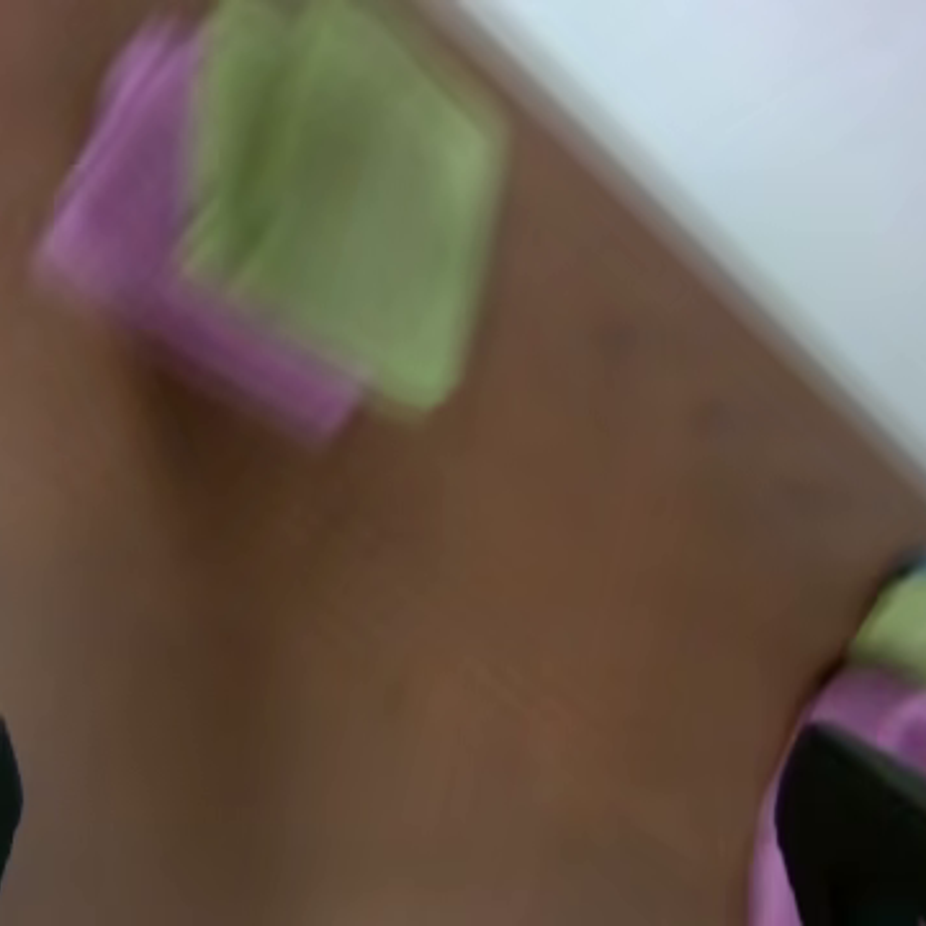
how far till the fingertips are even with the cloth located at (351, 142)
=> 29.2 cm.
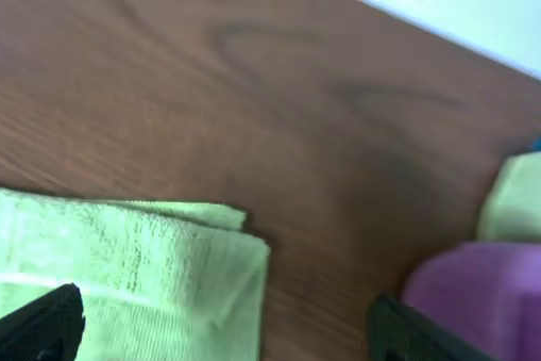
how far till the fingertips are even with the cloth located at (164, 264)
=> 8.6 cm.
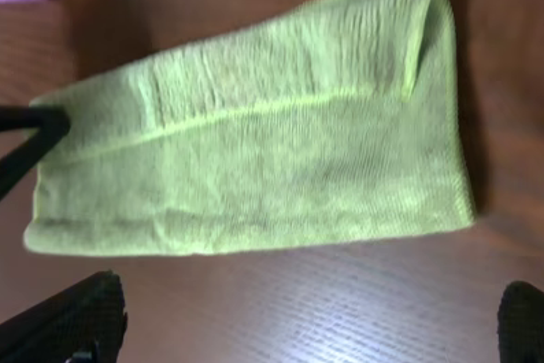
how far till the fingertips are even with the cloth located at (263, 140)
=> 14.7 cm.
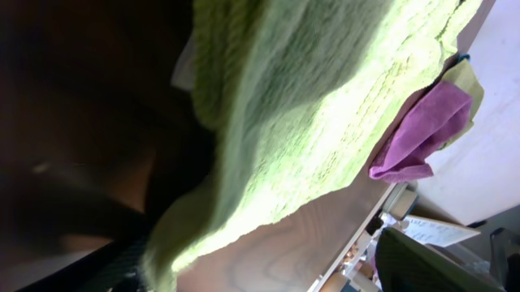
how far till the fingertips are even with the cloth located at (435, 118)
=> 29.6 cm.
